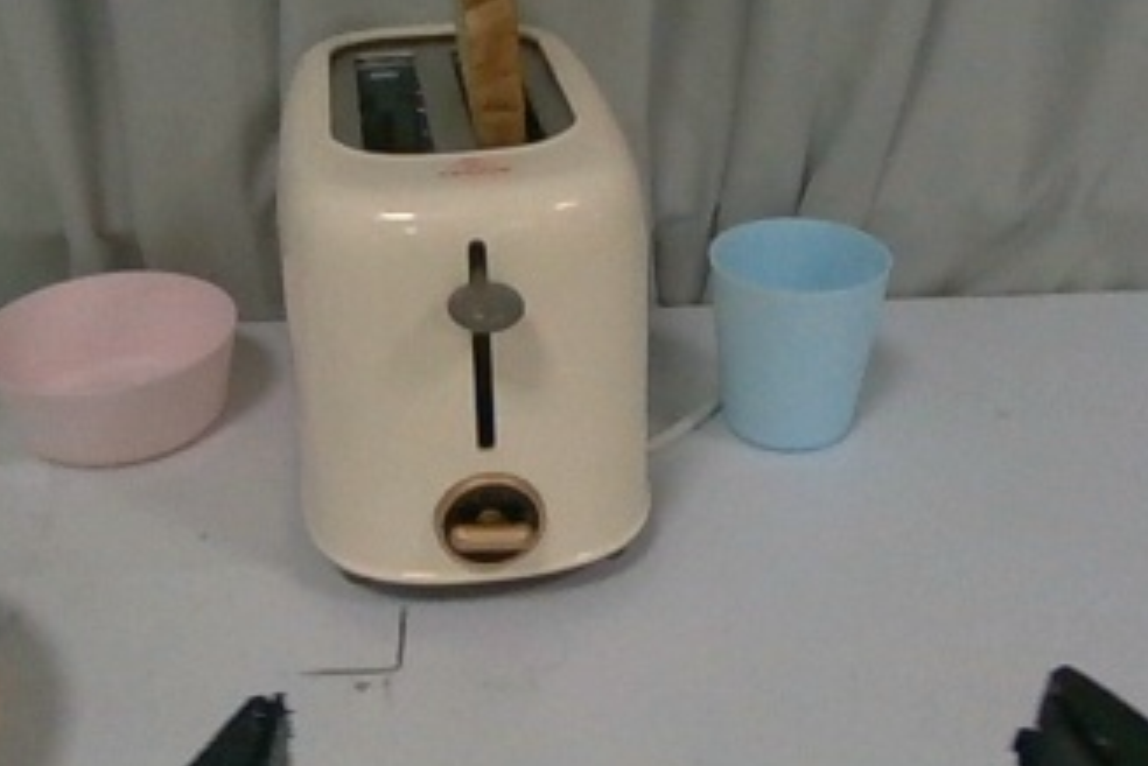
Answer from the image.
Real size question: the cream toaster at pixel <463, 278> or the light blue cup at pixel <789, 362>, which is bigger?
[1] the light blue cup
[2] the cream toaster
2
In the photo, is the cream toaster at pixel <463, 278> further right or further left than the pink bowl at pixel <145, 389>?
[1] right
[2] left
1
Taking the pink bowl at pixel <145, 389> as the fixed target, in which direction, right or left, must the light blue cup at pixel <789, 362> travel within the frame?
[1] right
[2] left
2
